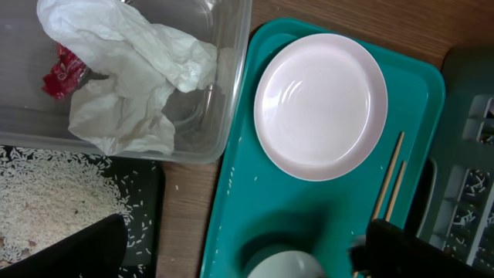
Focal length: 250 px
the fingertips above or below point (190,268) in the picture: above
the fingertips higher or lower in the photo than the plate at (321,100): lower
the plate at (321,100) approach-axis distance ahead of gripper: 25.1 centimeters
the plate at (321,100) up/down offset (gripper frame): 2.7 centimeters down
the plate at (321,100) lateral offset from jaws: 9.8 centimeters right
